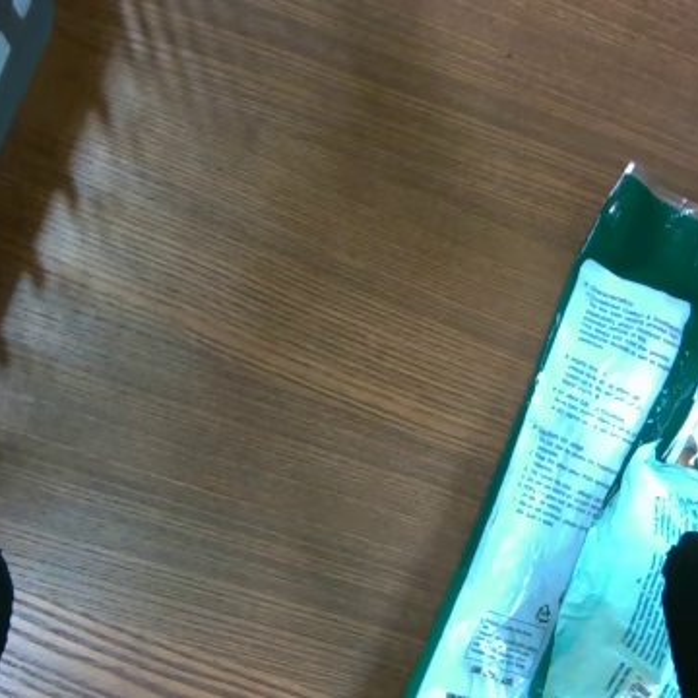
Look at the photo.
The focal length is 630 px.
Is the green packet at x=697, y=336 left or right of the gripper, and by how much, in centimeters?
Answer: Right by 16.0 centimeters
Along the approach axis only, how far from the fingertips to the green packet, in centimeters?
Answer: 18.2 centimeters
